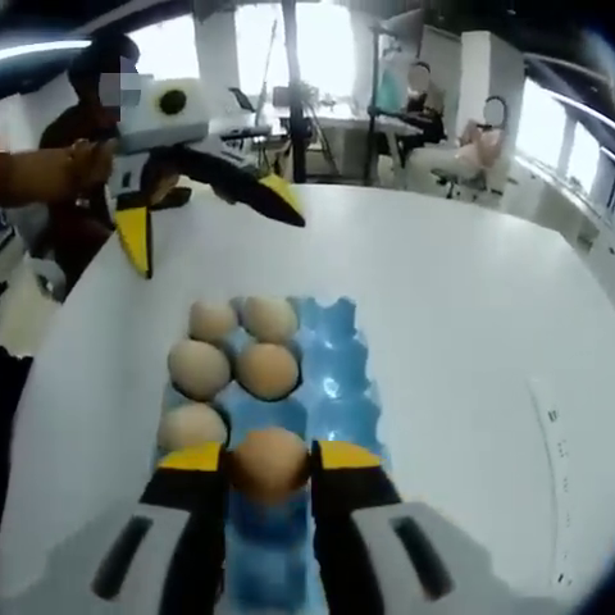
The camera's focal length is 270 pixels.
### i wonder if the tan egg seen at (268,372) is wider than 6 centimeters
no

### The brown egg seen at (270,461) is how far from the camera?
9.4 centimeters

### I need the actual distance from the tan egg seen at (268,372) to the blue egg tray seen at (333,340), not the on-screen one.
7.1 centimeters

